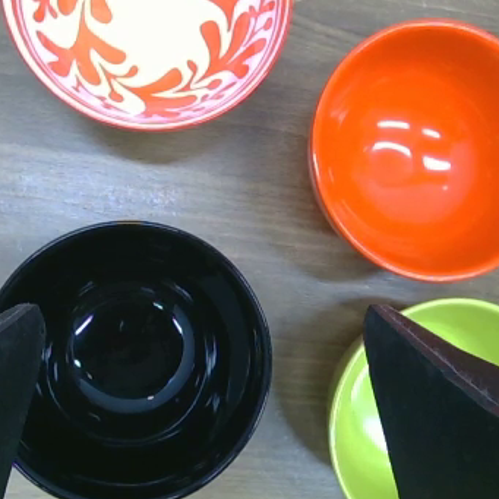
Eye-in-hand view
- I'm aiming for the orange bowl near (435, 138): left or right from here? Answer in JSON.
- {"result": "right"}
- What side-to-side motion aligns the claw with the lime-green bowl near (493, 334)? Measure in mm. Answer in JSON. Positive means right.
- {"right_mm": 131}
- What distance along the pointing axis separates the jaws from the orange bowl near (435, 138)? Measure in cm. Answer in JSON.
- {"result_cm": 13.3}
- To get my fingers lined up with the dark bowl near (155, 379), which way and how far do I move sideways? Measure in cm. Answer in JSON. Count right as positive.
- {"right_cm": -2.6}
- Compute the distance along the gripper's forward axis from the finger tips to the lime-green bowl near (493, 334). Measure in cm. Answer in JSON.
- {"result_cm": 5.7}
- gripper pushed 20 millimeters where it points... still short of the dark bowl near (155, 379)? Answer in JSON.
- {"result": true}
